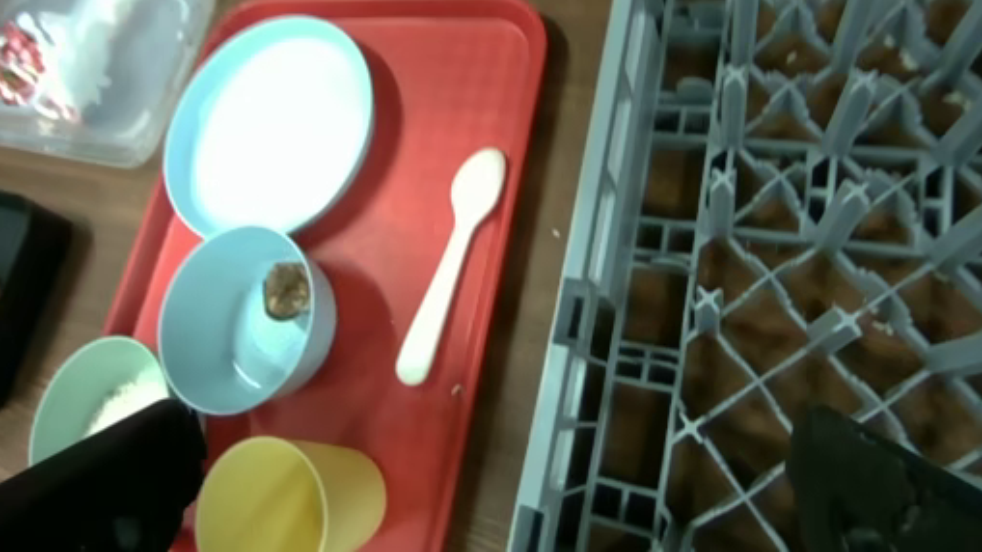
Grasp planning: width of the cup @ (238, 356) (centimeters)? Answer in JSON.
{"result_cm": 11.9}

Which of the white spoon @ (483, 172) and the round pale blue plate @ (272, 120) is at the greater distance from the camera? Answer in JSON.
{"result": "round pale blue plate"}

Where along the depth axis is the cup @ (238, 356), counting from the camera (centimeters)? Answer in JSON.
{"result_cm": 42.9}

